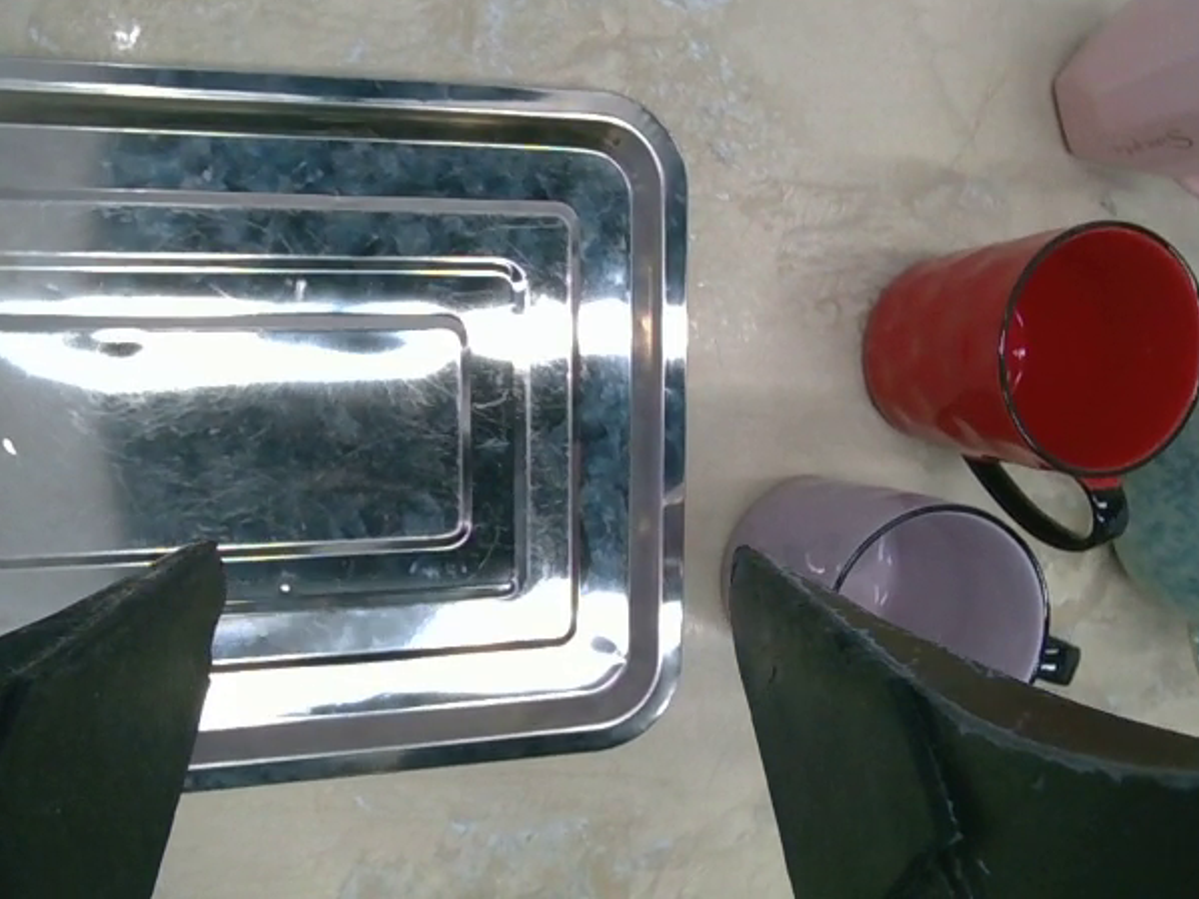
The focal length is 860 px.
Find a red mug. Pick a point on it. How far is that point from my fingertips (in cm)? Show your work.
Where the fingertips would meet: pixel (475, 567), depth ≈ 14.8 cm
Red mug: pixel (1035, 339), depth ≈ 36.3 cm
Forward = object depth − fingertip depth = 36.3 − 14.8 = 21.5 cm
Right of the fingertips ≈ 22.6 cm
Down from the fingertips ≈ -6.1 cm
Total distance = √(forward² + right² + down²) = √(21.5² + 22.6² + (-6.1)²) = 31.8 cm
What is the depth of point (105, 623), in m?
0.105
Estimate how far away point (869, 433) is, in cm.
37.2
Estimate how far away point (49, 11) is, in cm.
29.0
